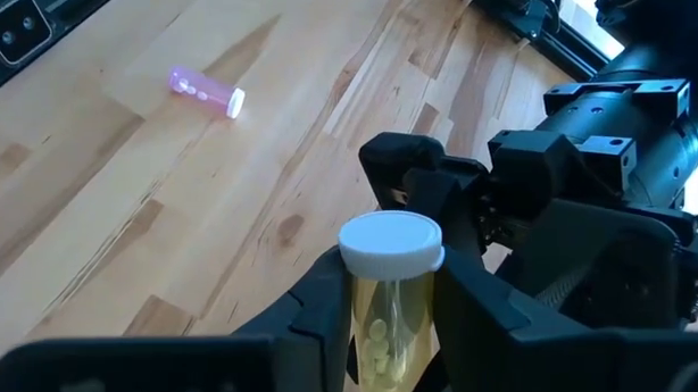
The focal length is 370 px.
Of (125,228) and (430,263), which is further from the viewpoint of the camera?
(125,228)

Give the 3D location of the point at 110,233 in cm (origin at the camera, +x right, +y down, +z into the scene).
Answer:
(-18.2, 2.9, 28.5)

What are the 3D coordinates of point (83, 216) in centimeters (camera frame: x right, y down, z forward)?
(-20.1, 1.6, 28.2)

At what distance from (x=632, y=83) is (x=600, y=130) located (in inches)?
1.43

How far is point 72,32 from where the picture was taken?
319 millimetres

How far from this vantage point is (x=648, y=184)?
5.36 inches

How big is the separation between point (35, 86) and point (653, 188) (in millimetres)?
407

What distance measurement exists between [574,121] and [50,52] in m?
0.386

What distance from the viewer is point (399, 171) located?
184 millimetres

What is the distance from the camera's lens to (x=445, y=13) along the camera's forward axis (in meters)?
0.502

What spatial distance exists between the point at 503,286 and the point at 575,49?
2.092ft

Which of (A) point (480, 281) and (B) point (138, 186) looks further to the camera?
(B) point (138, 186)

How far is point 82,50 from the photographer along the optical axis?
31.7 centimetres

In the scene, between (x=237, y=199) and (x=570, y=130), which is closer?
(x=570, y=130)

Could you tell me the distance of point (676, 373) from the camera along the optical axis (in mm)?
35

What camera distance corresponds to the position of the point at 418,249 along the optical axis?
89 millimetres

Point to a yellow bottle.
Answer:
(391, 315)

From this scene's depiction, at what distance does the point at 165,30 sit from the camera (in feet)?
1.147
